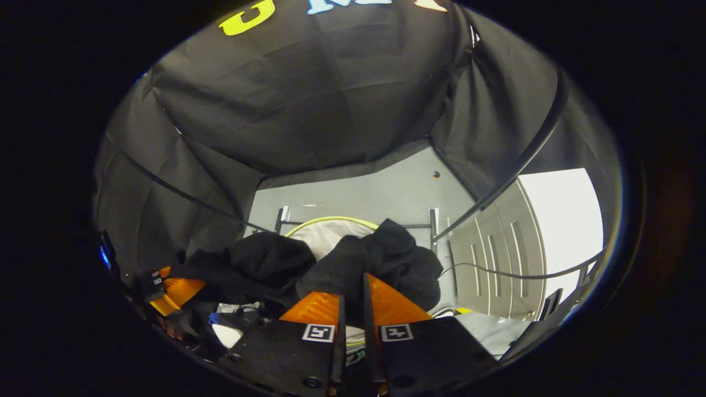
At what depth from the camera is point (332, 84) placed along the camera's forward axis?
1.935 ft

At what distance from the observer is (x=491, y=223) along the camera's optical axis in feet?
1.192

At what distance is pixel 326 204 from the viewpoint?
989mm

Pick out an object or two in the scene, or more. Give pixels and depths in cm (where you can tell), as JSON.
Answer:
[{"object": "grey floor", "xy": [375, 198], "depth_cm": 95.0}, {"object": "black garment", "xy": [359, 265]}]

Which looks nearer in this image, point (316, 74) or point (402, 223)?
point (316, 74)

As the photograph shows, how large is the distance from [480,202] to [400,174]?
697mm

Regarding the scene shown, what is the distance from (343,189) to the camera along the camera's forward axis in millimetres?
1018

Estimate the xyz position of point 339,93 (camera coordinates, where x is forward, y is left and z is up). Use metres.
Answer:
(0.637, 0.066, 0.546)

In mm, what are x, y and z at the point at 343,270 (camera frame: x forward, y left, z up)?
(137, 9, -64)

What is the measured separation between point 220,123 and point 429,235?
1219 mm

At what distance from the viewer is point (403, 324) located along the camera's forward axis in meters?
0.064

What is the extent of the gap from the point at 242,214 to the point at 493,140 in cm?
159.0

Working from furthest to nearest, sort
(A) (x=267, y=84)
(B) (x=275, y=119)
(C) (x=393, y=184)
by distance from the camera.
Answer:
1. (C) (x=393, y=184)
2. (B) (x=275, y=119)
3. (A) (x=267, y=84)

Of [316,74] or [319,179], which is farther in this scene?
[319,179]

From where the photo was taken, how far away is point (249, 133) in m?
0.730

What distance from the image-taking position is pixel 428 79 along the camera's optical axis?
1.899 ft

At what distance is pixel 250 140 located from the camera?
2.528ft

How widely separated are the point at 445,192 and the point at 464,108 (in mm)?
549
